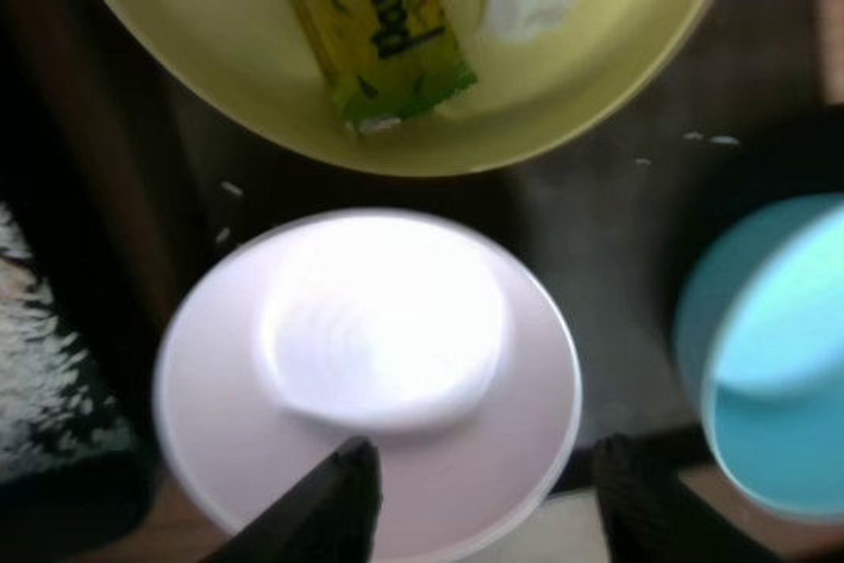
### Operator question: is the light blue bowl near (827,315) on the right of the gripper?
Yep

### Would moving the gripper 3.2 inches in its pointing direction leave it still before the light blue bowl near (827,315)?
Yep

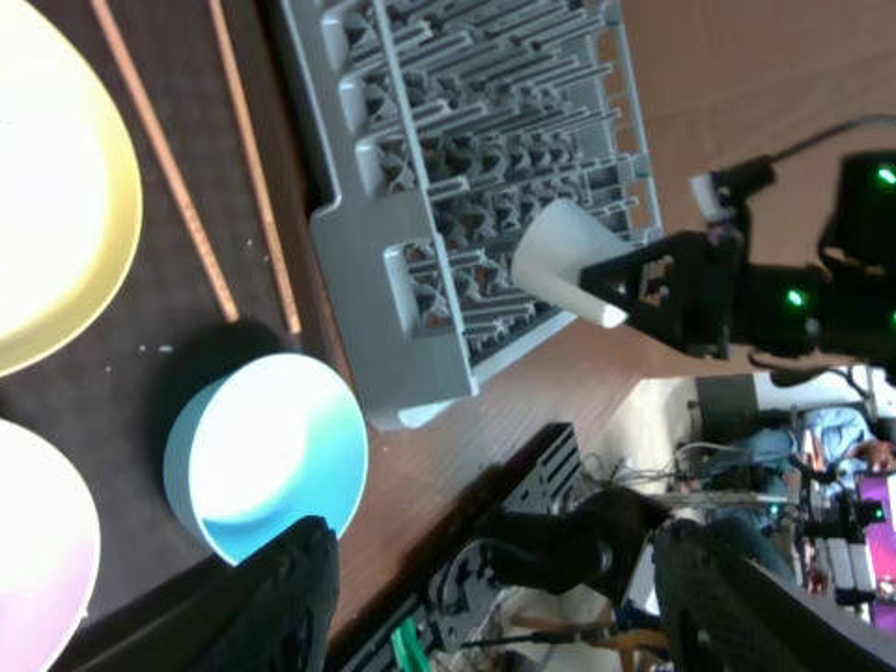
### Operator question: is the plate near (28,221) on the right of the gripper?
Nope

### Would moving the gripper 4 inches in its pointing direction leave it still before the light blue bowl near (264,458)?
Yep

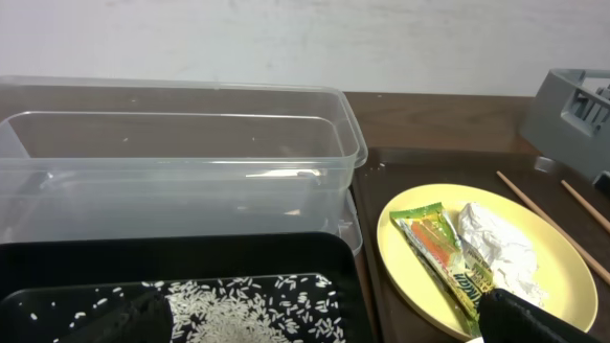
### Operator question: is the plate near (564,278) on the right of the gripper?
Yep

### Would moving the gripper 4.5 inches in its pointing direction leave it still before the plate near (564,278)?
Yep

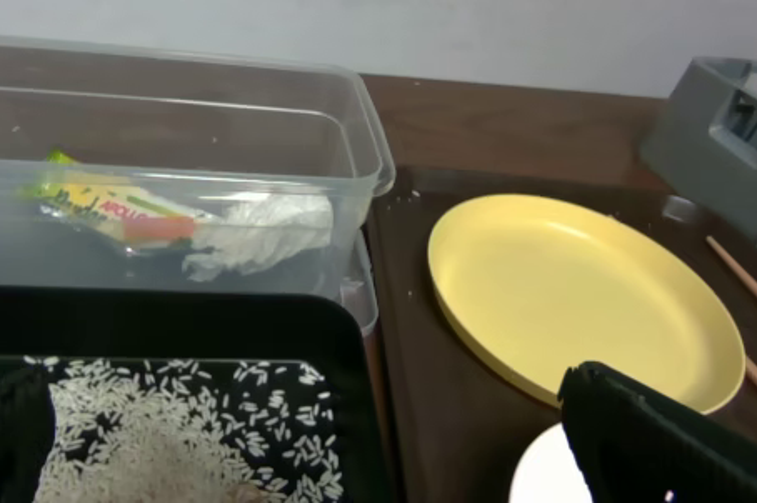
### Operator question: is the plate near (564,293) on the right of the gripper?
Yep

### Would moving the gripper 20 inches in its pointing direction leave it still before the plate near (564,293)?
Nope

